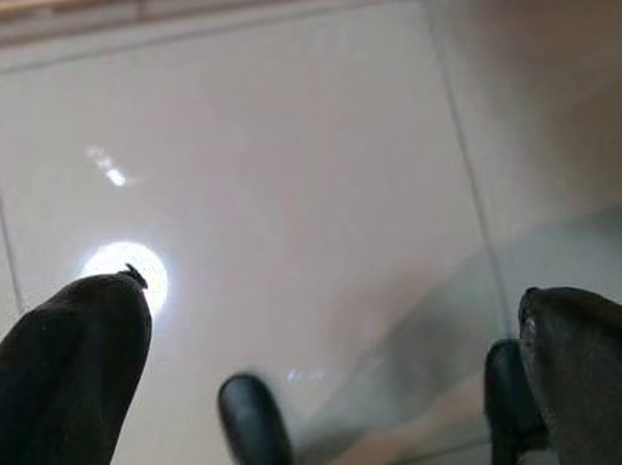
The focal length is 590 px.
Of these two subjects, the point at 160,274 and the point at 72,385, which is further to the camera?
the point at 160,274

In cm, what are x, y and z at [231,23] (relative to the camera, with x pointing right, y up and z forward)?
(-9.4, 24.9, 69.9)

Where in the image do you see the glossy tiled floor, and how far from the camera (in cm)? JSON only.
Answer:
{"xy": [252, 147], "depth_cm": 69.8}

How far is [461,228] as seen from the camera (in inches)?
29.17

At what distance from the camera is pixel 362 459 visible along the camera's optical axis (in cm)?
68.5

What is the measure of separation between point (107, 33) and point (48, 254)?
26.8 centimetres

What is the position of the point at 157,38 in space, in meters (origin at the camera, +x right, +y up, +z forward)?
(-0.182, 0.230, 0.688)

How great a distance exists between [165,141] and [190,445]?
354mm

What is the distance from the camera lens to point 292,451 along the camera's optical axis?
675mm

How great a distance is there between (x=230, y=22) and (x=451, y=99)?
11.48 inches

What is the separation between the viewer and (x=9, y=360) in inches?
2.70

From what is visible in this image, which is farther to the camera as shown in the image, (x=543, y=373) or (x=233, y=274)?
(x=233, y=274)

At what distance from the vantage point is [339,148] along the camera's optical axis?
2.341ft

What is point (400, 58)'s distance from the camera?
0.74 metres

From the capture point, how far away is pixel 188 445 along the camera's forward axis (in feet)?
2.15

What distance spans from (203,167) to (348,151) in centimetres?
17.5

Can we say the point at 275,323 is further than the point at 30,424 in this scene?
Yes

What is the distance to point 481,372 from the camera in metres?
0.72
